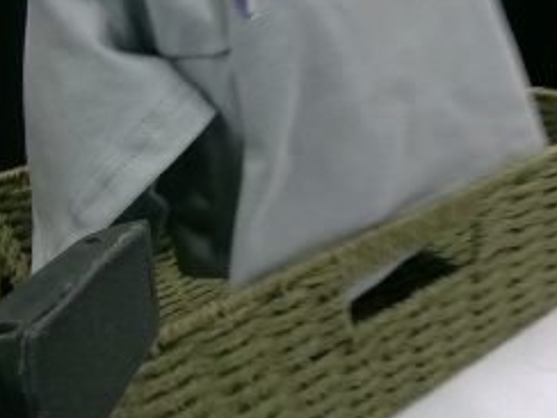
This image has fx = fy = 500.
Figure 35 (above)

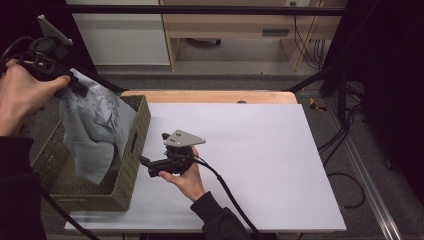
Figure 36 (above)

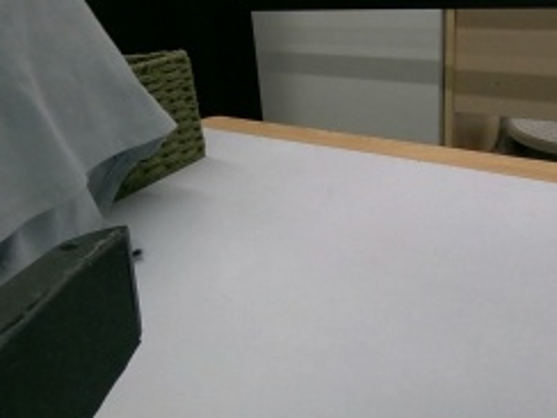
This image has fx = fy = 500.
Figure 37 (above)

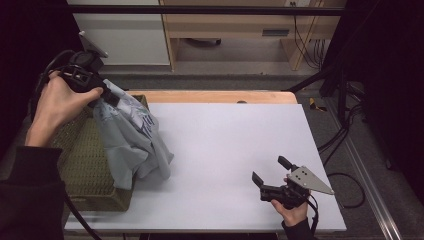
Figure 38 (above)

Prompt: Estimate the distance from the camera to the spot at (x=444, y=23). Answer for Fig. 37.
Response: 148.3 centimeters.

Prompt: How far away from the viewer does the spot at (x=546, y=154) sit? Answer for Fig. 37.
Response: 192.2 centimeters.

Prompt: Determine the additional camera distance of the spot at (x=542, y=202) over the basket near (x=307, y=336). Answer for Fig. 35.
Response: 3.8 centimeters.

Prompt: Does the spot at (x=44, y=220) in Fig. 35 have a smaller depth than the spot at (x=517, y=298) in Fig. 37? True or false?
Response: True.

